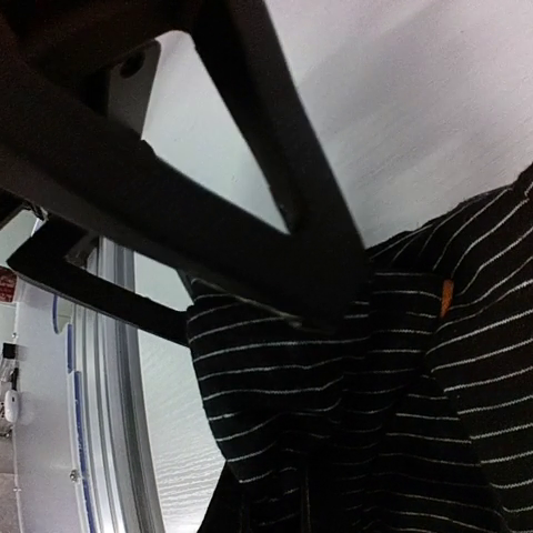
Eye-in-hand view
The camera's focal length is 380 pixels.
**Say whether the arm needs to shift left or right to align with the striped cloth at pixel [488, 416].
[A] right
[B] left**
[A] right

